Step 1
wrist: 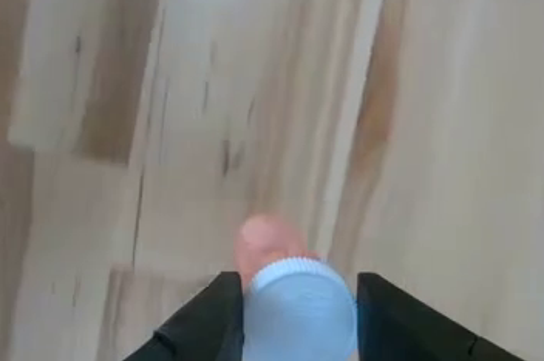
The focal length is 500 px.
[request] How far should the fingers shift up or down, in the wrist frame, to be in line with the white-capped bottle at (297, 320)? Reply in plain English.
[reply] Should be 1.3 centimetres down.
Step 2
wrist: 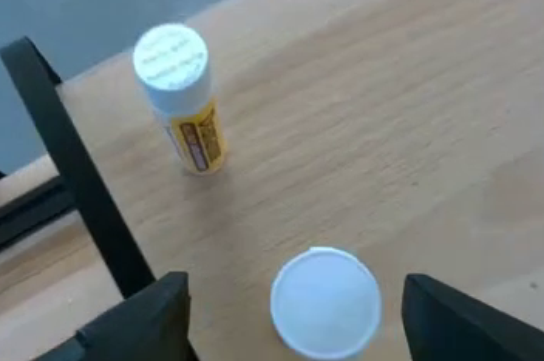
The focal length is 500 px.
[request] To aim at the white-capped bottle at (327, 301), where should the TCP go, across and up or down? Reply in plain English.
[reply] 0.5 centimetres to the right and 0.5 centimetres down to line up with the white-capped bottle at (327, 301).
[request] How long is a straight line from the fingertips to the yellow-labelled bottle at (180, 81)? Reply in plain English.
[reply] Something like 5.9 centimetres.
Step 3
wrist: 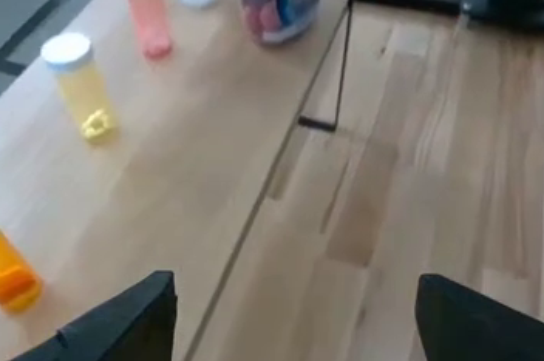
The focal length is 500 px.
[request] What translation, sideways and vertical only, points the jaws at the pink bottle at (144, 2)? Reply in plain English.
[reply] Move 8.7 centimetres to the left and 7.2 centimetres up.
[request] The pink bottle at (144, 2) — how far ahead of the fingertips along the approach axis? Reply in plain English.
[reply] The pink bottle at (144, 2): 25.4 centimetres.
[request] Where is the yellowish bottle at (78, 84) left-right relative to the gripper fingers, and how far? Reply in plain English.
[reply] Should be 11.2 centimetres to the left.
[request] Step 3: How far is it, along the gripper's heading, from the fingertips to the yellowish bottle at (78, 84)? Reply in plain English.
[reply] That'd be 18.7 centimetres.
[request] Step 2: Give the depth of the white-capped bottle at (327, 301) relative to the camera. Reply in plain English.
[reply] About 11.8 centimetres.
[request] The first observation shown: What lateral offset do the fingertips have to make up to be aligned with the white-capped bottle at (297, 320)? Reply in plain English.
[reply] My estimate is 0.1 centimetres to the left.
